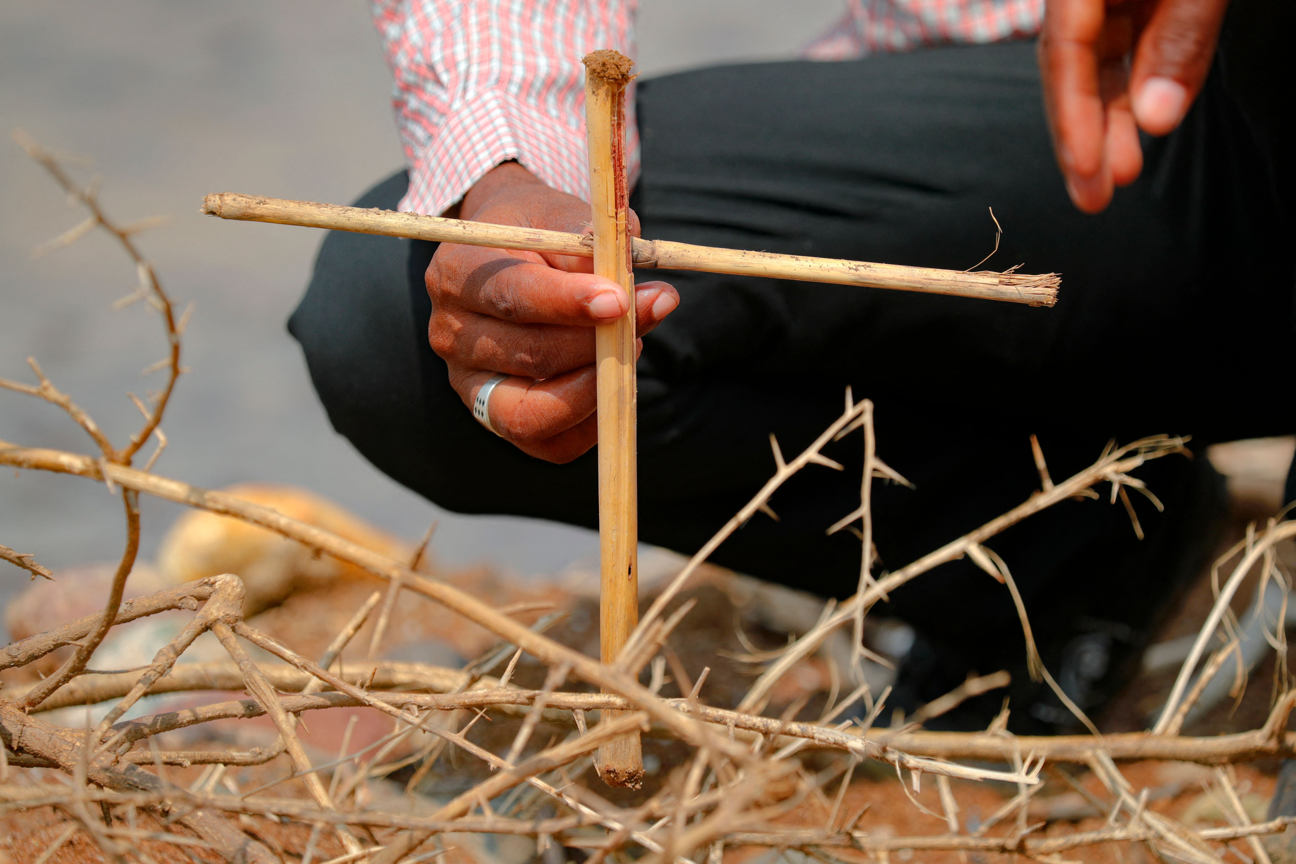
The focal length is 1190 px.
In three-dimensional space, how far apart are the wooden cross at x=623, y=328 and the horizontal wooden stick at x=643, y=250?
Answer:
2.5 centimeters.
I want to know how far the surface at x=496, y=164 is from the surface at x=1238, y=180.
Answer:
33.9 centimeters.
Depth estimate for the wooden cross at x=623, y=328, please.
Answer:
36.6 centimeters.
What distance is there between the surface at x=491, y=69 and the surface at x=611, y=265?
Answer:
22.3 centimeters.
Out of the surface at x=611, y=265 and the surface at x=491, y=69, which is closer in?
Answer:
The surface at x=611, y=265.
The horizontal wooden stick at x=643, y=250 and the surface at x=1238, y=180: which of them is farther from the lens?
Answer:
The surface at x=1238, y=180.
